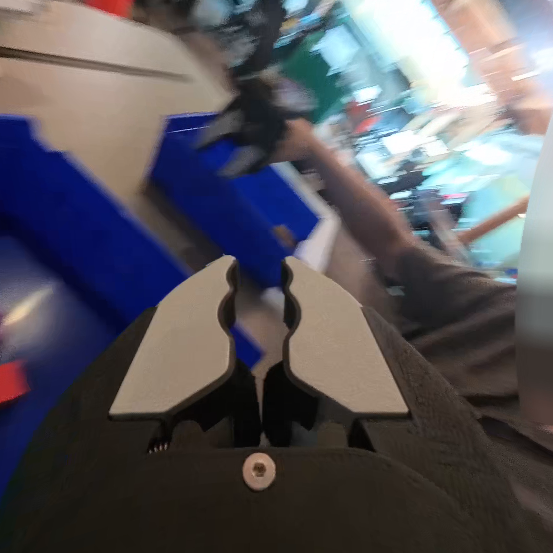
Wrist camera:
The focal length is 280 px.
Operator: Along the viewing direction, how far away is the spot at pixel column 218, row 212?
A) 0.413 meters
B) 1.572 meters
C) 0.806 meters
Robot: A
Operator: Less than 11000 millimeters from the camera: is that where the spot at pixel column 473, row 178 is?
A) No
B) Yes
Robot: B
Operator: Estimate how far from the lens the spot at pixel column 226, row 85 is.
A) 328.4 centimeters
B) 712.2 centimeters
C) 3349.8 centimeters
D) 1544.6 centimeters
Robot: A
